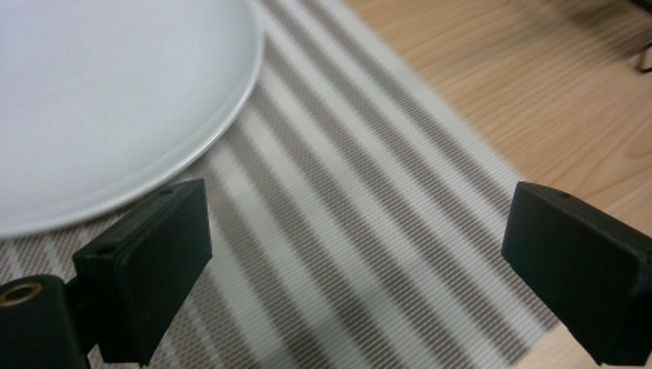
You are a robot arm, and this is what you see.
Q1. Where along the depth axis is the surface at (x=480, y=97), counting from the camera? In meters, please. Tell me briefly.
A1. It's roughly 0.193 m from the lens.

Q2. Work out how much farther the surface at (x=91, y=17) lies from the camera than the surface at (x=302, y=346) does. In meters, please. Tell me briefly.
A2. 0.072 m, approximately.

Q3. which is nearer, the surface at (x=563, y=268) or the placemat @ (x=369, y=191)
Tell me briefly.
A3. It's the surface at (x=563, y=268).

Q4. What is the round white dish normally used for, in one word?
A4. Eating

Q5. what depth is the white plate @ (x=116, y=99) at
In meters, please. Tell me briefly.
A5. 0.172 m or so.

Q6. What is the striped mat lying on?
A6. A wooden surface

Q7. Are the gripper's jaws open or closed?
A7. The gripper's jaws are open.

